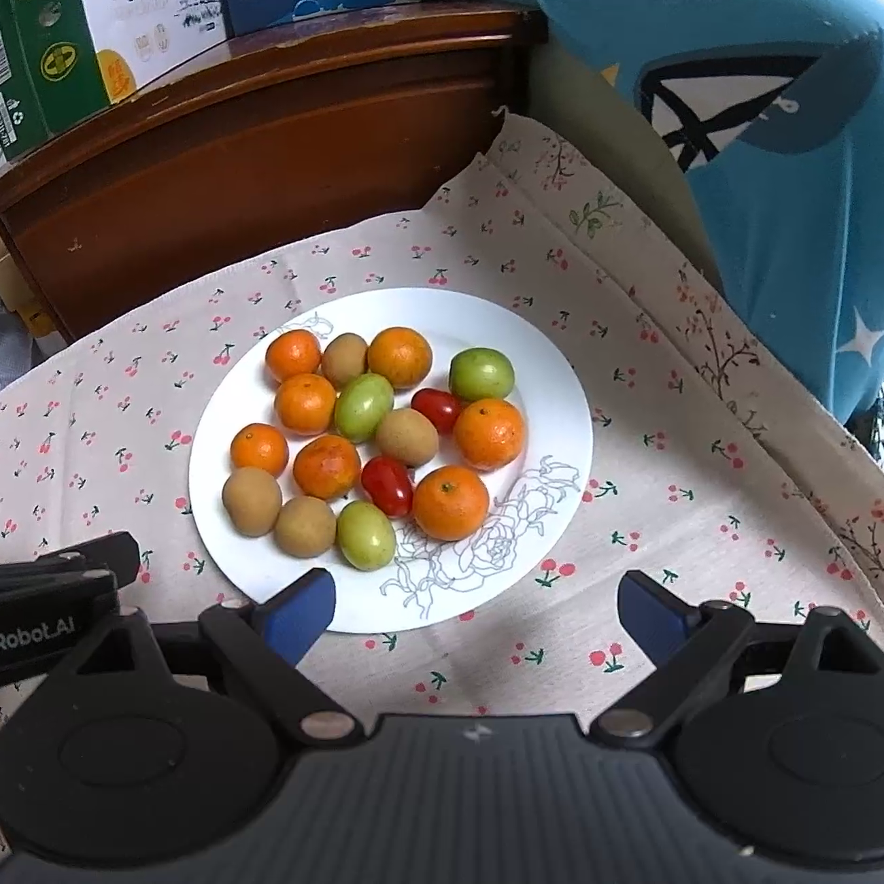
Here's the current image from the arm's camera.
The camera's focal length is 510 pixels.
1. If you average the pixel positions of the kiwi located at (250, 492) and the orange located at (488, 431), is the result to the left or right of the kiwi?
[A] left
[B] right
[B] right
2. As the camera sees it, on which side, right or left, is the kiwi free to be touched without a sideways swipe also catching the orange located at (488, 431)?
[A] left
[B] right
[A] left
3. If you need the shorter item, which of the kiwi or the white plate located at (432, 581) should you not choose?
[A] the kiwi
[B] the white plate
[B] the white plate
